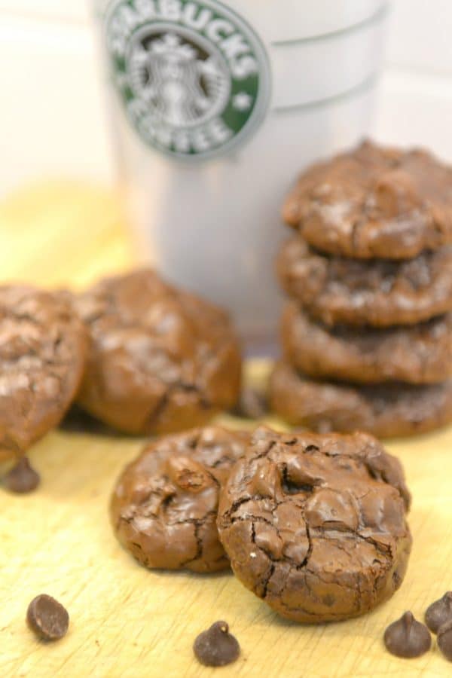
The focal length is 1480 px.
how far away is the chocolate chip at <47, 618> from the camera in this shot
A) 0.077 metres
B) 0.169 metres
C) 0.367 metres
C) 0.367 metres
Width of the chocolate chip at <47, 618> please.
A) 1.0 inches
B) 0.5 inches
B) 0.5 inches
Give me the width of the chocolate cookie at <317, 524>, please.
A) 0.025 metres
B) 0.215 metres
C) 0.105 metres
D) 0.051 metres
D) 0.051 metres
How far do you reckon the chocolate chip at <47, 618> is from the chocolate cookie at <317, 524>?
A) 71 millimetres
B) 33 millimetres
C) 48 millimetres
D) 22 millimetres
A) 71 millimetres
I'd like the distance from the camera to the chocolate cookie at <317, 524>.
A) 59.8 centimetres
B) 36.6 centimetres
B) 36.6 centimetres
